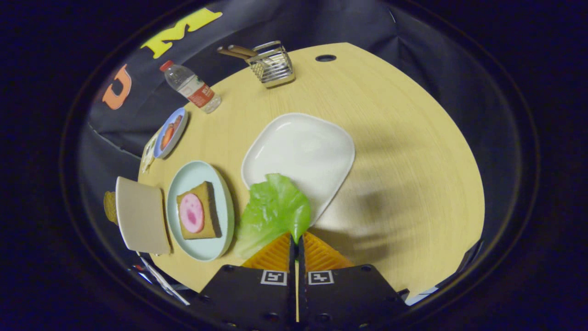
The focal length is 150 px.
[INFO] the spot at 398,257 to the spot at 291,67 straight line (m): 0.43
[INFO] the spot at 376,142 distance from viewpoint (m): 0.18
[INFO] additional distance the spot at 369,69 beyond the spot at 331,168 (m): 0.05
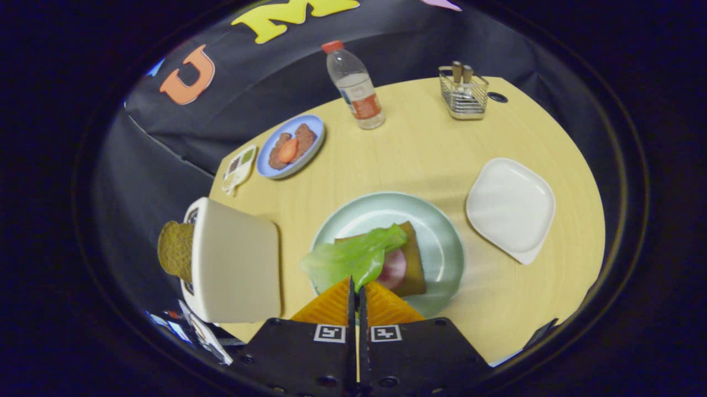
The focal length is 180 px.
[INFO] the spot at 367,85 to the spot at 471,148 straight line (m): 0.22
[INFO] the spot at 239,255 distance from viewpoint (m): 0.20
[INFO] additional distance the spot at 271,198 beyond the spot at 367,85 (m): 0.13
